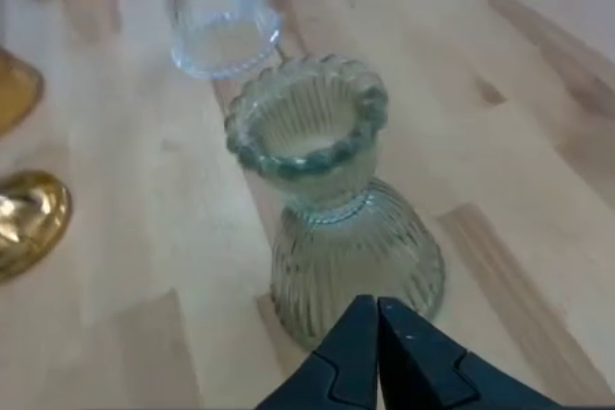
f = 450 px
Advance the TCP 5 cm along its approach direction: would it remain short of the shorter brass holder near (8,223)? True or false?

True

What direction, left or right, puts the gripper in line with the shorter brass holder?

For alignment with the shorter brass holder, the direction of travel is left.

